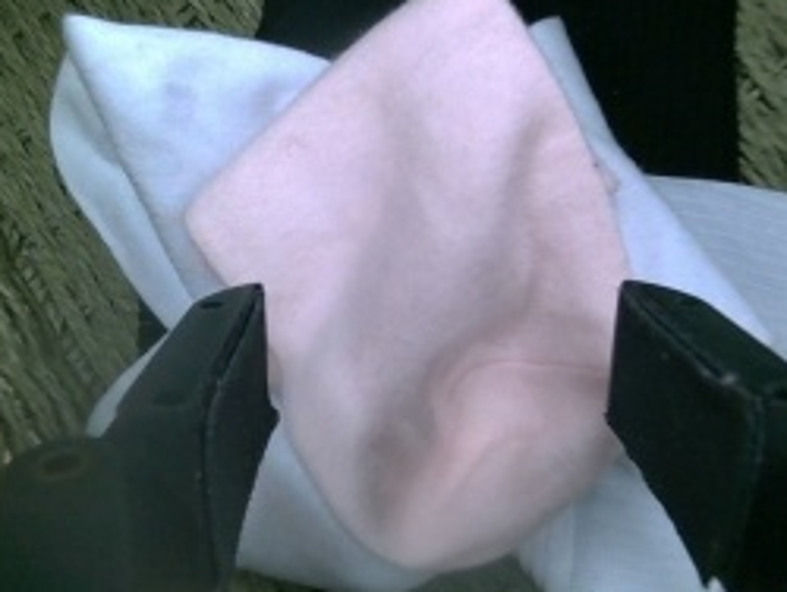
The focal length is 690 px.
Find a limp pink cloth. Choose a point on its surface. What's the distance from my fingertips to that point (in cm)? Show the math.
Where the fingertips would meet: pixel (434, 332), depth ≈ 11.2 cm
Limp pink cloth: pixel (410, 206), depth ≈ 13.0 cm
Ahead = object depth − fingertip depth = 13.0 − 11.2 = 1.8 cm
Right of the fingertips ≈ -0.3 cm
Down from the fingertips ≈ -2.3 cm
Distance = √(ahead² + right² + down²) = √(1.8² + (-0.3)² + (-2.3)²) = 2.9 cm
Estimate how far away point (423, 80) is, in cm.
13.0
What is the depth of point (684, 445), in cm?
8.1
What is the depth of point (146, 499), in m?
0.070
